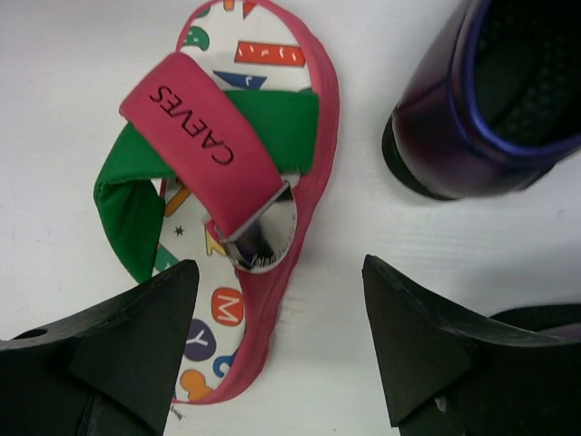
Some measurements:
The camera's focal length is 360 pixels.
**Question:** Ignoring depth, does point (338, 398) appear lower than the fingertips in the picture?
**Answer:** yes

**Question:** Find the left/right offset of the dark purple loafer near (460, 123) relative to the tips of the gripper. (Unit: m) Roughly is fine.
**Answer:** 0.07 m to the right

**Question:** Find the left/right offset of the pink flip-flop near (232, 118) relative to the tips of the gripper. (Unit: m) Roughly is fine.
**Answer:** 0.02 m to the left

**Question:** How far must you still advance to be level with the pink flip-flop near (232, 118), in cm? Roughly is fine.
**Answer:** 6 cm

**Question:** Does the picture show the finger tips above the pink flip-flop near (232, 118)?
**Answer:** no

